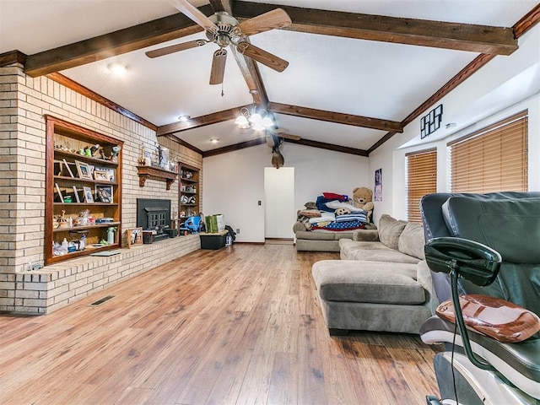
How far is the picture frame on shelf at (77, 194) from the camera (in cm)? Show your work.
Opposite edges: (73, 185), (79, 203)
Physical size ≈ 23.5 cm
Apparent size = √((79 - 73)² + (203 - 185)²) = 19 px
Focal length ≈ 280 px
Distance from the camera = focal length · physical size / apparent size = 280 · 23.5 / 19 = 346.3 cm
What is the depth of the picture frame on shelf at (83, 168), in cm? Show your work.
Opposite edges: (74, 160), (92, 179)
Physical size ≈ 33.8 cm
Apparent size = √((92 - 74)² + (179 - 160)²) = 26 px
Distance from the camera = focal length · physical size / apparent size = 280 · 33.8 / 26 = 364.0 cm
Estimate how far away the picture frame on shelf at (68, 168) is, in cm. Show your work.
Opposite edges: (63, 158), (73, 178)
Physical size ≈ 26.7 cm
Apparent size = √((73 - 63)² + (178 - 158)²) = 22 px
Distance from the camera = focal length · physical size / apparent size = 280 · 26.7 / 22 = 339.8 cm
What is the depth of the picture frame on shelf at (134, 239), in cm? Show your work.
Opposite edges: (130, 228), (130, 248)
Physical size ≈ 31.3 cm
Apparent size = 248 - 228 = 20 px
Distance from the camera = focal length · physical size / apparent size = 280 · 31.3 / 20 = 438.2 cm
